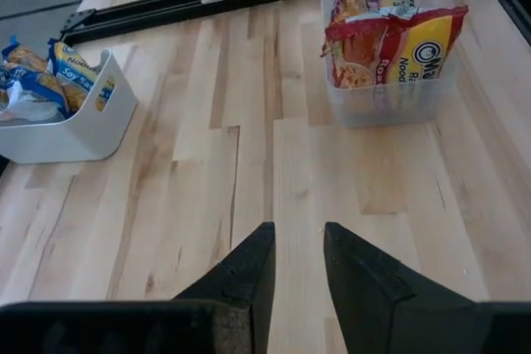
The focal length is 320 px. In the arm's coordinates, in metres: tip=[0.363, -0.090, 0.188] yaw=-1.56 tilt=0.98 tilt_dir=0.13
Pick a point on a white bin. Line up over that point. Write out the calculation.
White bin: pixel (84, 138)
Where the gripper would land: (326, 336)
Error right in the image ≈ -0.262 m
Error up in the image ≈ 0.213 m
Image right, in the arm's axes = (cos(yaw), sin(yaw)) = (cos(-1.56), sin(-1.56)) = (0.011, -1.000)
Image up, in the arm's axes = (-sin(yaw), cos(yaw)) = (1.000, 0.011)
Move = error right × image right + error up × image up = -0.262 × (0.011, -1.000) + 0.213 × (1.000, 0.011) = (0.210, 0.264) m
Goal = tip + move = (0.363, -0.090) + (0.210, 0.264) = (0.573, 0.174) m
Distance to move = √(0.210² + 0.264²) = 0.337 m
Lined up already (within 0.02 m)? 0.337 ≥ 0.02, so no
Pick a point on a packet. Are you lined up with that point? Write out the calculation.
Packet: pixel (77, 75)
Where the gripper would land: (326, 336)
Error right in the image ≈ -0.273 m
Error up in the image ≈ 0.287 m
Image right, in the arm's axes = (cos(yaw), sin(yaw)) = (cos(-1.56), sin(-1.56)) = (0.011, -1.000)
Image up, in the arm's axes = (-sin(yaw), cos(yaw)) = (1.000, 0.011)
Move = error right × image right + error up × image up = -0.273 × (0.011, -1.000) + 0.287 × (1.000, 0.011) = (0.284, 0.276) m
Goal = tip + move = (0.363, -0.090) + (0.284, 0.276) = (0.647, 0.186) m
Distance to move = √(0.284² + 0.276²) = 0.396 m
Lined up (within 0.02 m)? 0.396 ≥ 0.02, so no
